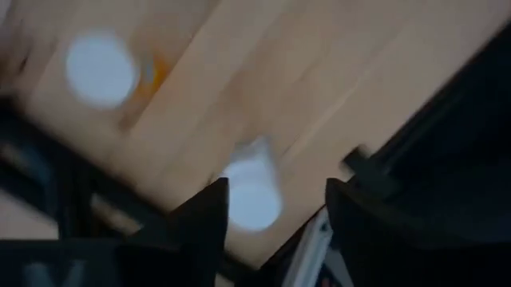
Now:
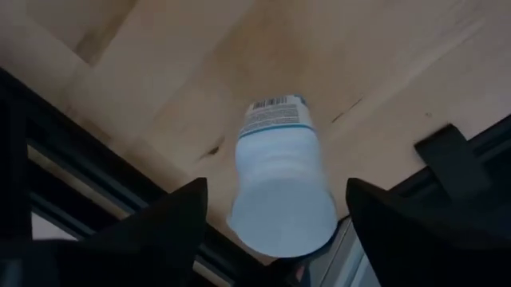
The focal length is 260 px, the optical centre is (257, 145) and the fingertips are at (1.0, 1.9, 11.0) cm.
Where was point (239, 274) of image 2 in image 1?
[238, 278]
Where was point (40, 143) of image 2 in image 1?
[98, 194]
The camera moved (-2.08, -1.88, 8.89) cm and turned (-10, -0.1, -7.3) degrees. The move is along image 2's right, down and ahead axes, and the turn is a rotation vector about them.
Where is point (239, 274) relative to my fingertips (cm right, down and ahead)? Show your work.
Match in image 1: (238, 278)
Lens distortion: small
Corrected for the turn = (238, 278) rotated by (10, 0.1, 7.3) degrees = (227, 222)
Parallax in y = 222 − 274 = -52 px
Pixels from centre = 222 − 145 = 77 px
Depth = (focal length × move down − pixels from centre × move ahead) / parallax = (260 × (-1.88) − 77 × 8.89) / (-52) = (-488.8 − 684.53) / (-52) = -1173.33 / (-52) = 22.6 cm
Right of the camera = (x − centre x) × depth / focal length = (239 − 257) × 22.6 / 260 = -1.6 cm
Down from the camera = (y − centre y) × depth / focal length = (274 − 145) × 22.6 / 260 = 11.2 cm
From the fingertips = (right, down, depth) − fingertips = (-1.6, 11.2, 22.6) − (1.0, 1.9, 11.0) = (-2.6, 9.3, 11.6) cm
Would closing now pinch that exact spot? no
